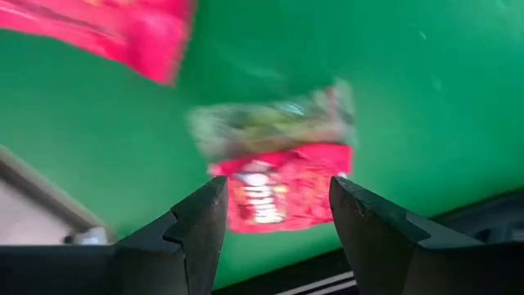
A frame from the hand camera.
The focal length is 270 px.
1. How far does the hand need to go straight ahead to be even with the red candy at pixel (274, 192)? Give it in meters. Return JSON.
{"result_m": 0.038}
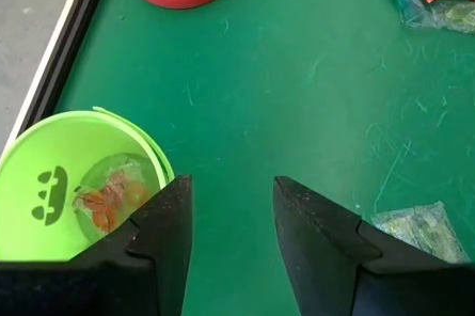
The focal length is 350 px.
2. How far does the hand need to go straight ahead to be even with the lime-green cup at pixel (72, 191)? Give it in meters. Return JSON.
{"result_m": 0.224}
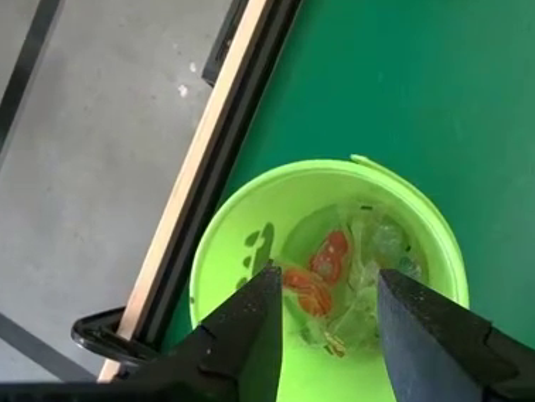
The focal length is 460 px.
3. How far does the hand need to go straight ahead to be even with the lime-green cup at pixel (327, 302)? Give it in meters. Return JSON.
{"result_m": 0.190}
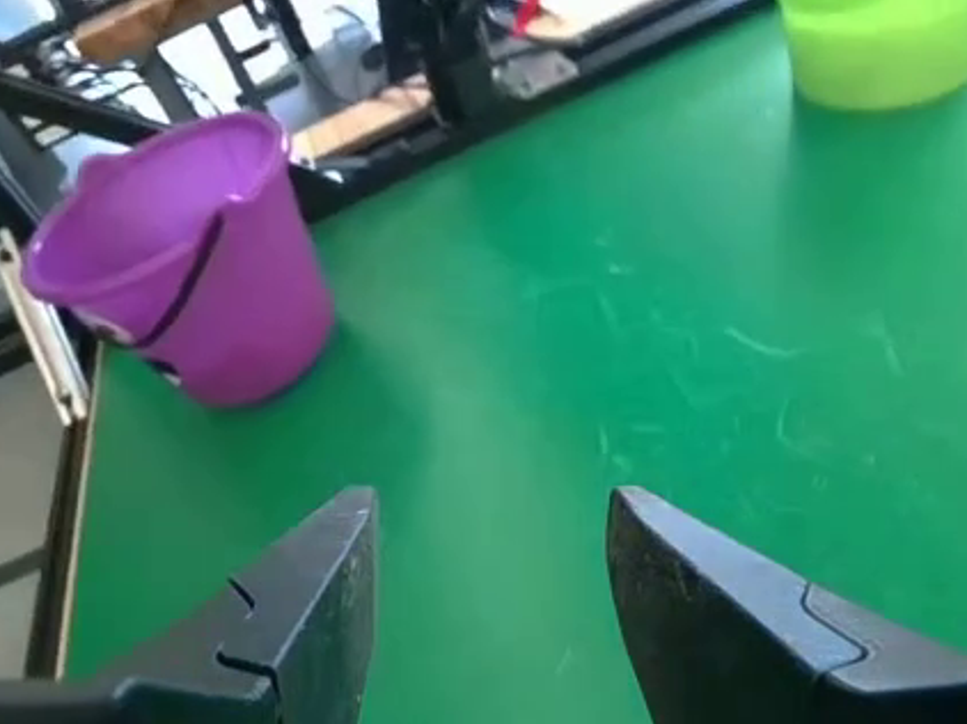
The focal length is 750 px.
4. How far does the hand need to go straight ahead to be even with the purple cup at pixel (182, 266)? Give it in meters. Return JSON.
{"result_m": 0.274}
